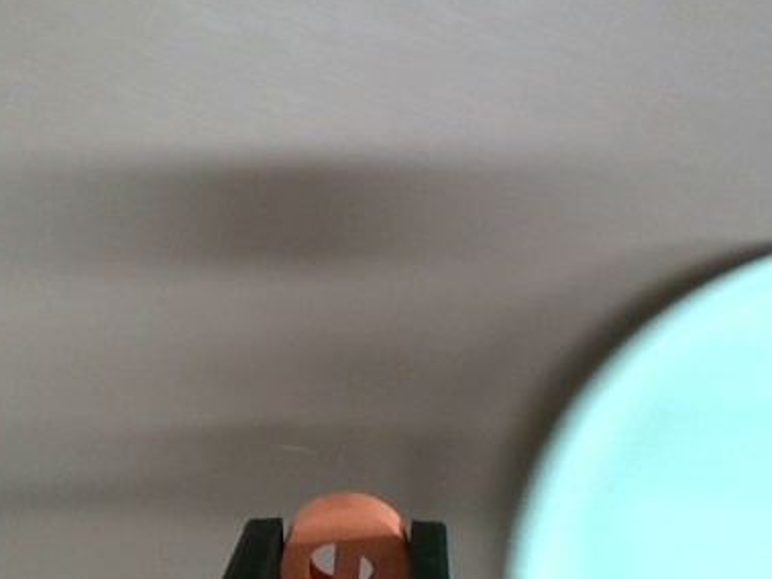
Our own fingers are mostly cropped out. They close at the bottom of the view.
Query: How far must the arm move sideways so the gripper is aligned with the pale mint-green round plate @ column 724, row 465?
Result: 11.1 centimeters right, more or less.
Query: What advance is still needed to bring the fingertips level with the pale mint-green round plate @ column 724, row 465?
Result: About 7.8 centimeters along the axis.
